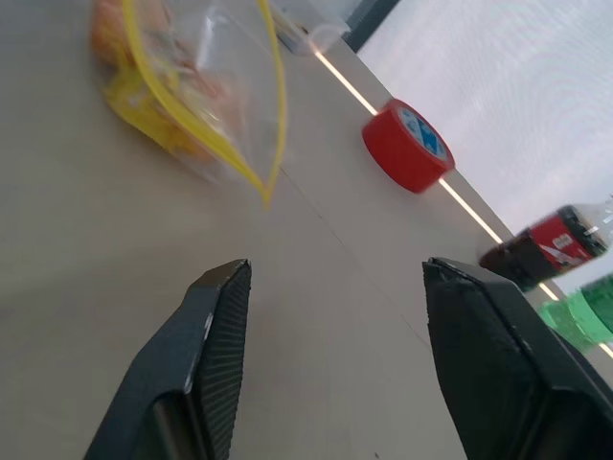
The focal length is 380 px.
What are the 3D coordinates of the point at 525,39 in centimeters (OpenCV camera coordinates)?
(40.8, -34.5, 67.2)

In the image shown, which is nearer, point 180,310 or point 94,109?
point 180,310

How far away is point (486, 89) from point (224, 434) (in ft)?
2.69

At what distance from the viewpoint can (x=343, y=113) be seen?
0.46 m

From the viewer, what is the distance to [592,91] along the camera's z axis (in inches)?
25.08

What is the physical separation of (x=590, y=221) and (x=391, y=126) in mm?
222

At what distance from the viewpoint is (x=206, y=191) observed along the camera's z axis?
22.6 cm

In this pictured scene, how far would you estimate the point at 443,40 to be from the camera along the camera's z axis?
0.74 meters

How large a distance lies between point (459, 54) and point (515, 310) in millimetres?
811

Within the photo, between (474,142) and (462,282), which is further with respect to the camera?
(474,142)

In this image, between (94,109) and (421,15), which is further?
(421,15)

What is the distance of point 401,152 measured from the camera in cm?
42.2

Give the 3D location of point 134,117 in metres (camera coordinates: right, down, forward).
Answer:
(-0.089, -0.060, 0.201)

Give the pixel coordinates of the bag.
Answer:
(192,86)

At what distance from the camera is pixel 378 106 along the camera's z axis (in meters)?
0.56

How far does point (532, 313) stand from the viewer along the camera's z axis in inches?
2.56

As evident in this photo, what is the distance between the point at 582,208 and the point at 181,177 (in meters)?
0.39

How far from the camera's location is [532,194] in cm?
73.1
